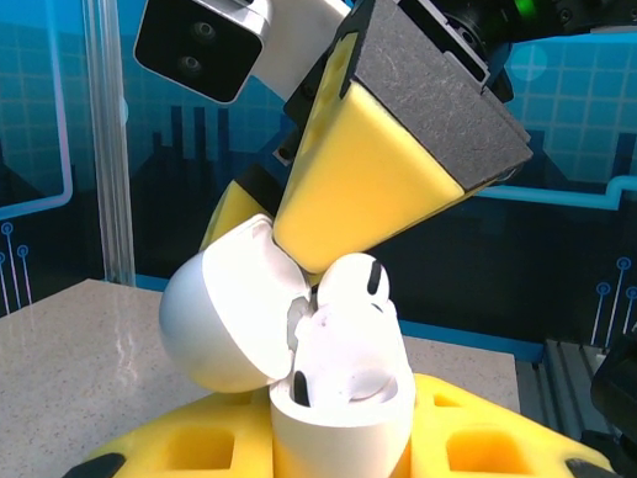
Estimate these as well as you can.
The range from the camera to the spot at pixel (520, 290) is 673 millimetres.
In camera coordinates, the hinged lid at (219, 323) has a depth of 61 millimetres.
From where the picture was taken, the spot at pixel (450, 47) is about 136 millimetres away.
The range from the camera to the spot at pixel (413, 441) is 66 millimetres.
The depth of the spot at pixel (105, 430) is 476 millimetres.
From the lens, the spot at pixel (102, 229) is about 858 millimetres away.
Taking depth into account, the hinged lid at (219, 323) and the spot at pixel (450, 47) are 112 millimetres apart.
The camera sees the spot at pixel (3, 466) at a depth of 429 millimetres.
